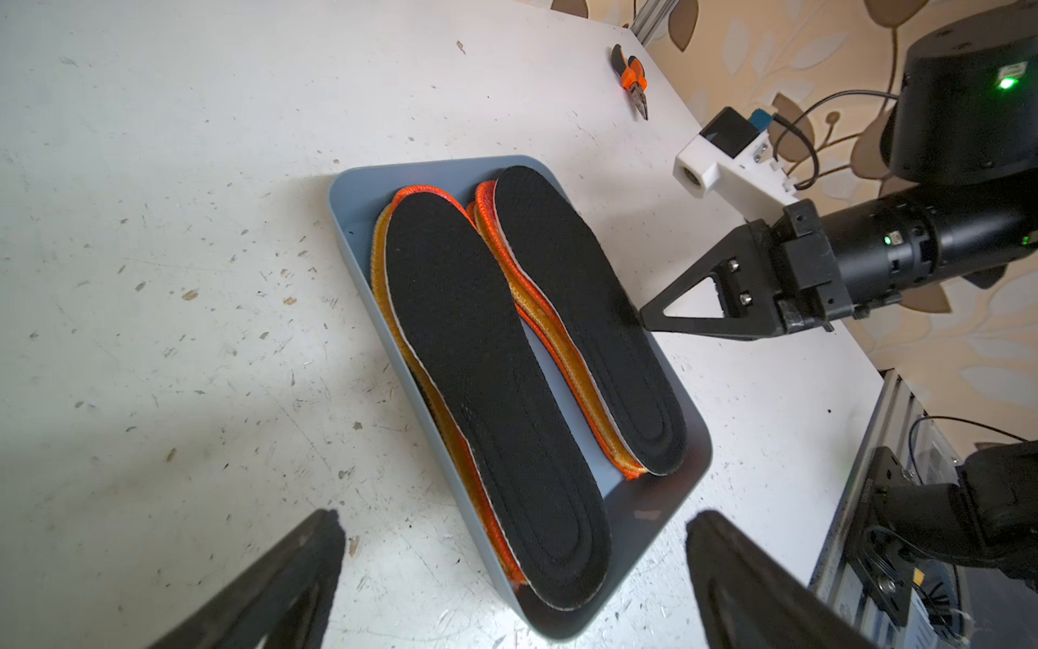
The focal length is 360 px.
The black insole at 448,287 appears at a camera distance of 0.22 meters.
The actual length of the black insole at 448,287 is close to 0.24 meters.
